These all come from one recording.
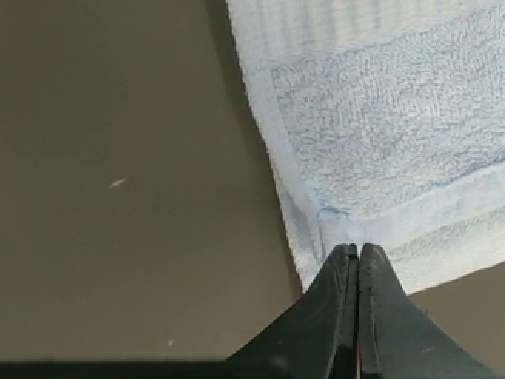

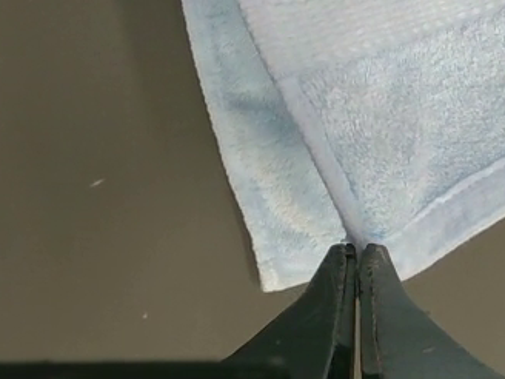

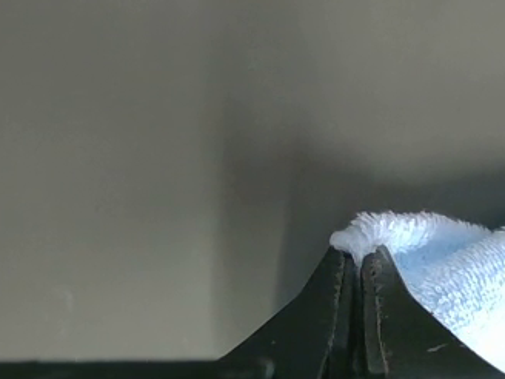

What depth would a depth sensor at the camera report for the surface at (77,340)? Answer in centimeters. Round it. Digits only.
16

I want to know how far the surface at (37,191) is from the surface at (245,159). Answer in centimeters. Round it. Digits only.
5

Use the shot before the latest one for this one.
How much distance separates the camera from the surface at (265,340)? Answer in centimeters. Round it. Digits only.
9

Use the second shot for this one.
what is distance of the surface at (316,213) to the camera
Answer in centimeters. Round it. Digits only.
23

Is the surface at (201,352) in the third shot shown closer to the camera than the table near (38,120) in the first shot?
No.

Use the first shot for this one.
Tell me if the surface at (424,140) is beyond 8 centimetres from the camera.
Yes.

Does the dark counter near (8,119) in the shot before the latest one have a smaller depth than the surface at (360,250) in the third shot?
No.

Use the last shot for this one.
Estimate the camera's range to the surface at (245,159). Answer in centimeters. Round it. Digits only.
16

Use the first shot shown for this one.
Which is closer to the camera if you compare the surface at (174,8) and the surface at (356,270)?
surface at (356,270)

